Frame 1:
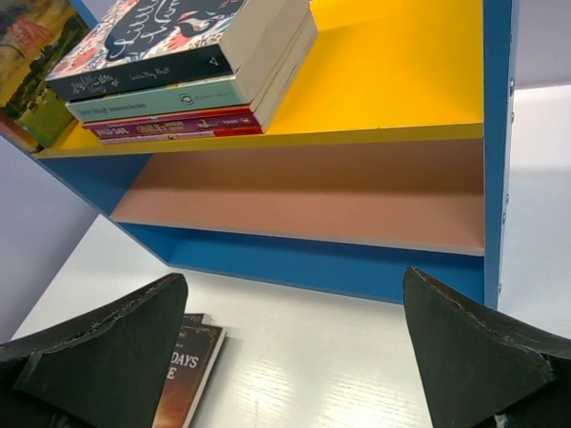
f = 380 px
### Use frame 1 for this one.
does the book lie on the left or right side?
Left.

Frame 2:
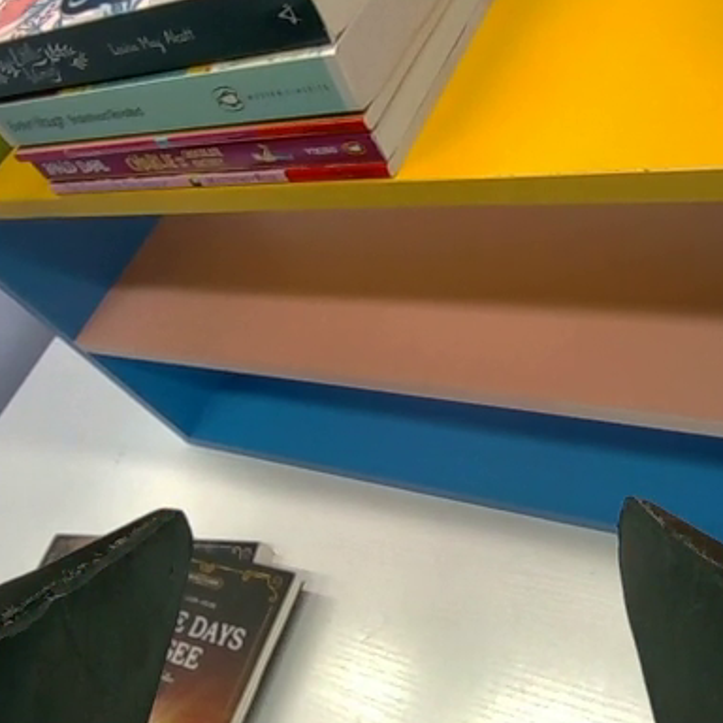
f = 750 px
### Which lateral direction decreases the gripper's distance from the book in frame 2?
Left.

